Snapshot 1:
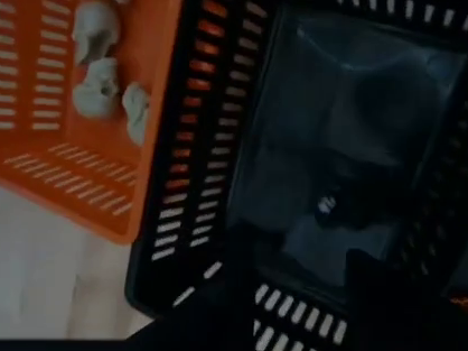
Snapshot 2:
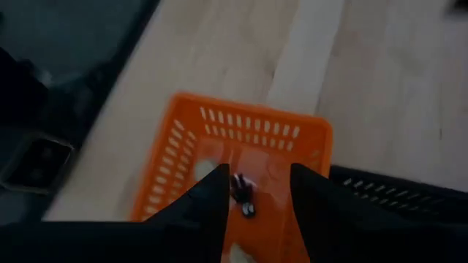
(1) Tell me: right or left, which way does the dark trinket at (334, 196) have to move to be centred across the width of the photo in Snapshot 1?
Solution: left
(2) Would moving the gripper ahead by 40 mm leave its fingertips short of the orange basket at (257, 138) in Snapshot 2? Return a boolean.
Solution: true
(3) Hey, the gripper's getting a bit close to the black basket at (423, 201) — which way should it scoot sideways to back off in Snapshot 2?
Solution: left
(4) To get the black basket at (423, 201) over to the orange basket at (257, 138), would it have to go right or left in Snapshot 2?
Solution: left
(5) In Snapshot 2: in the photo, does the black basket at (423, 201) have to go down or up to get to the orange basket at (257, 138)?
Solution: up
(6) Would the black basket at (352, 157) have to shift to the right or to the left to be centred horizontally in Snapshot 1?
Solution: left
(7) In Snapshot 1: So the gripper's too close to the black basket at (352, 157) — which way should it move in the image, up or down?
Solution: down
